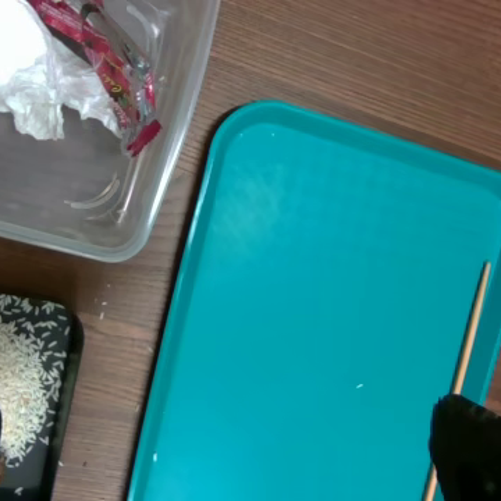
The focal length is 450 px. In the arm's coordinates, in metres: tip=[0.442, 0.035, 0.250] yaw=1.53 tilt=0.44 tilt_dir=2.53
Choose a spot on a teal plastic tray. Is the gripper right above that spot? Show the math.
Teal plastic tray: pixel (350, 227)
Going straight down, the gripper lands at: (133, 265)
Error right in the image ≈ 0.179 m
Error up in the image ≈ 0.028 m
Image right, in the arm's axes = (cos(yaw), sin(yaw)) = (cos(1.53), sin(1.53)) = (0.041, 0.999)
Image up, in the arm's axes = (-sin(yaw), cos(yaw)) = (-0.999, 0.041)
Move = error right × image right + error up × image up = 0.179 × (0.041, 0.999) + 0.028 × (-0.999, 0.041) = (-0.021, 0.180) m
Target = tip + move = (0.442, 0.035) + (-0.021, 0.180) = (0.421, 0.215) m
Distance to move = √((-0.021)² + 0.180²) = 0.181 m
Lined up (within 0.02 m)? 0.181 ≥ 0.02, so no
